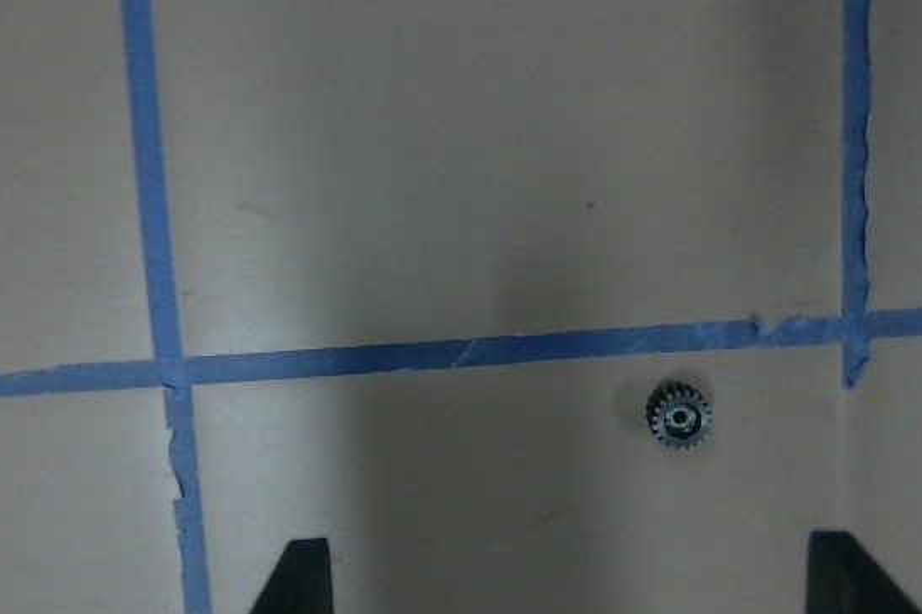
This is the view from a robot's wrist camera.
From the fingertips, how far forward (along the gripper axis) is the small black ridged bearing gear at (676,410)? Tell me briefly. 9.9 centimetres or so.
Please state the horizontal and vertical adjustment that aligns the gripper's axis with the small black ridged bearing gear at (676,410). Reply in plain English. Needs 4.5 centimetres right and 0.1 centimetres up to point at the small black ridged bearing gear at (676,410).
